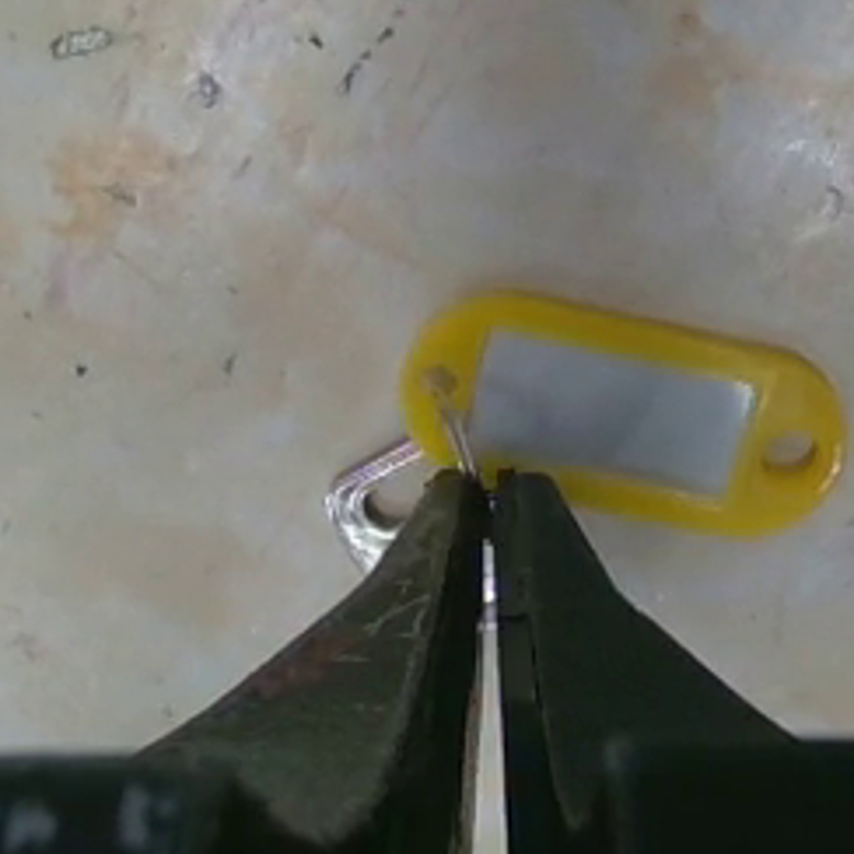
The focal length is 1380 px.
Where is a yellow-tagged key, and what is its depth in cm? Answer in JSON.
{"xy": [666, 421], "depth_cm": 15.0}
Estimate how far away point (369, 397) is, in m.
0.151
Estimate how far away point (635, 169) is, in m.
0.139
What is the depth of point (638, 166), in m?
0.138
